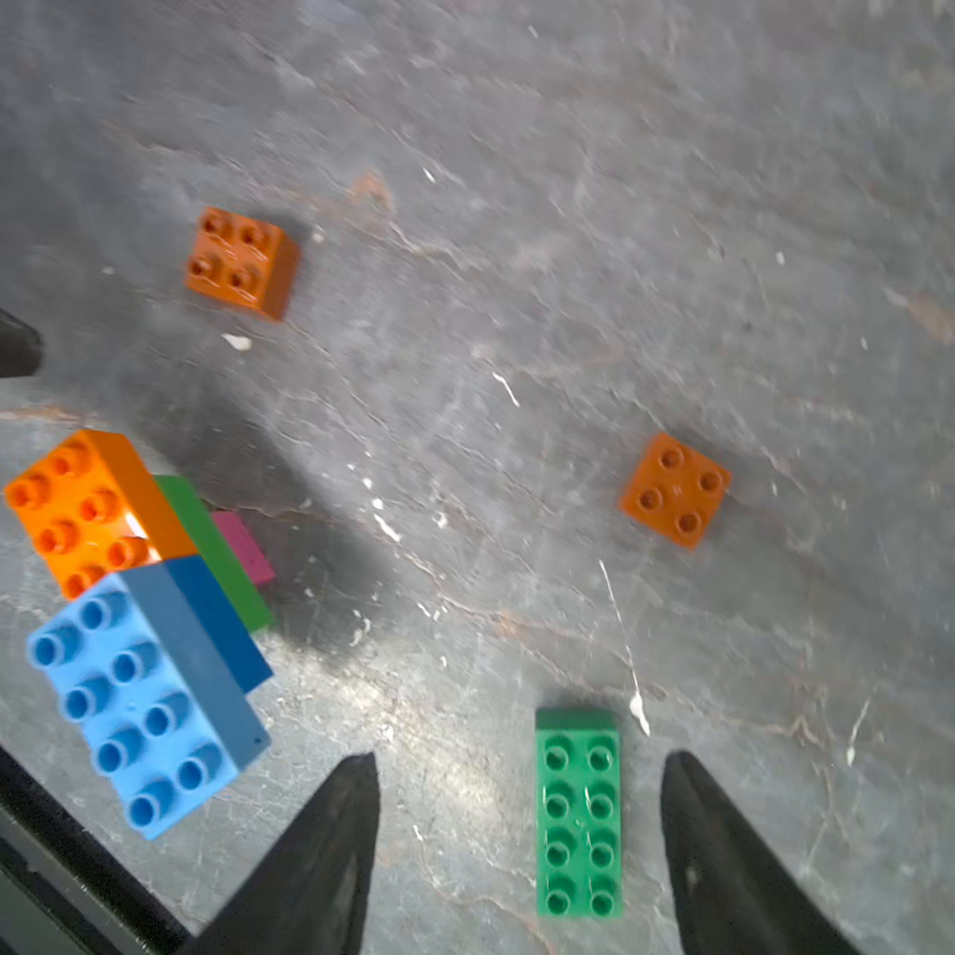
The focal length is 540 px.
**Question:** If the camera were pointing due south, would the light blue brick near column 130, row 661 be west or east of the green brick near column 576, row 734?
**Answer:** East.

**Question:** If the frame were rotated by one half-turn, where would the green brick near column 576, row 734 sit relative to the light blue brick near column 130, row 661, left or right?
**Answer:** Left.

